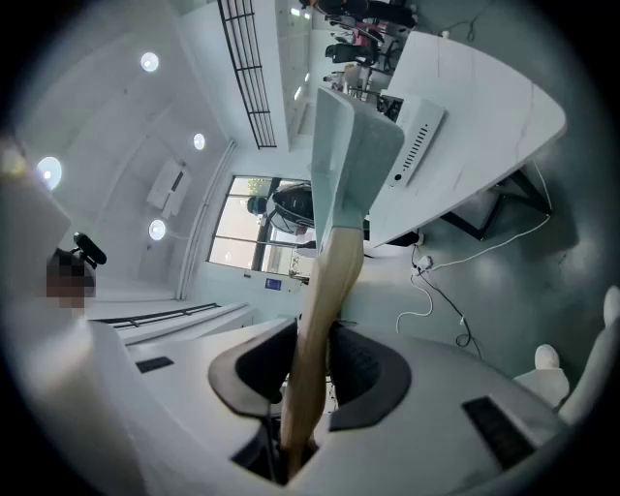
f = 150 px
1. What's the depth to the point at (287, 298)? Use m.
3.89
2. Figure out whether the point at (210, 293) or the point at (306, 128) is nearer the camera.
point at (210, 293)
3. depth of the point at (236, 280)
Use m.
3.97
4. Need the closer of the point at (217, 142) and the point at (400, 175) to the camera.
point at (400, 175)
5. Depth reading at the point at (227, 176)? Use m.
4.94
